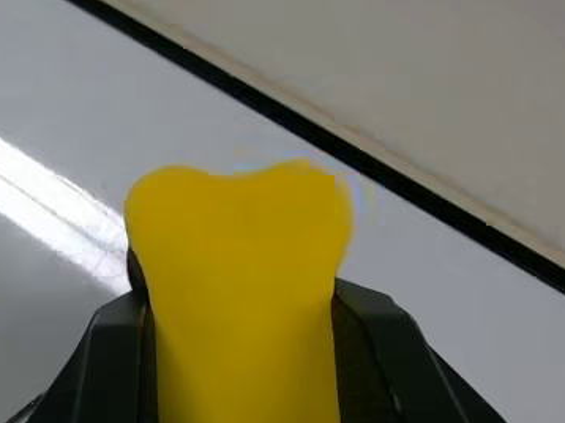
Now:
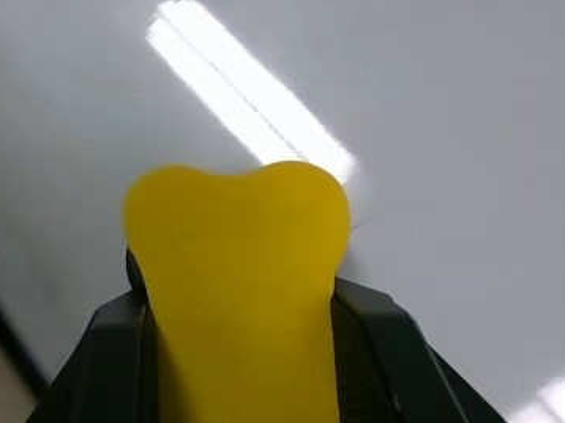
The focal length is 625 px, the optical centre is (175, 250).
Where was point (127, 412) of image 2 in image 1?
on the gripper
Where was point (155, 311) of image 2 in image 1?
on the gripper
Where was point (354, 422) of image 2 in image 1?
on the gripper
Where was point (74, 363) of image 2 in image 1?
on the gripper
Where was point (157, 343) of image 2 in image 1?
on the gripper
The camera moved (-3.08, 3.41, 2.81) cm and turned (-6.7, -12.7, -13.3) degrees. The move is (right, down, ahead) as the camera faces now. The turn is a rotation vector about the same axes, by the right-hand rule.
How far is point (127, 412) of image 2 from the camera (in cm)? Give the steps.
In image 1: it moves with the camera, so can't triangulate
Depth by eye: about 6.7 cm
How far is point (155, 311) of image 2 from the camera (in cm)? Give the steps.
In image 1: it moves with the camera, so can't triangulate
Depth by eye: about 9.1 cm
